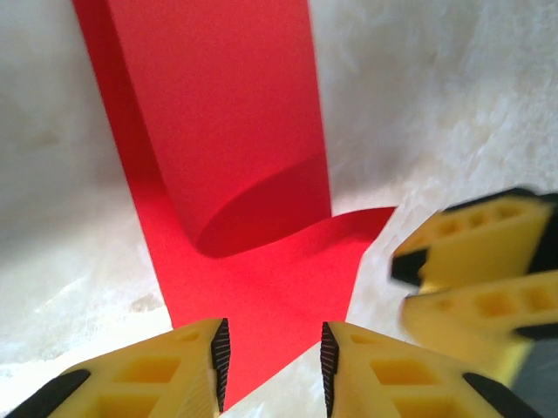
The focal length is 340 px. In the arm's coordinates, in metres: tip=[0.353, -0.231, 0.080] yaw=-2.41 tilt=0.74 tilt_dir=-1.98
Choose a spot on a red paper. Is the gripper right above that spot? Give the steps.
Red paper: at (207, 84)
Where the gripper would land: (176, 273)
Gap right in the picture ≈ 0.015 m
Gap up in the picture ≈ 0.077 m
Picture right, in the arm's axes = (cos(yaw), sin(yaw)) = (cos(-2.41), sin(-2.41)) = (-0.744, -0.668)
Picture up, in the arm's axes = (-sin(yaw), cos(yaw)) = (0.668, -0.744)
Move = gap right × picture right + gap up × picture up = 0.015 × (-0.744, -0.668) + 0.077 × (0.668, -0.744) = (0.040, -0.067) m
Goal = tip + move = (0.353, -0.231) + (0.040, -0.067) = (0.393, -0.298) m
Length of the move = √(0.040² + (-0.067)²) = 0.078 m
Lined up (within 0.02 m)? 0.078 ≥ 0.02, so no
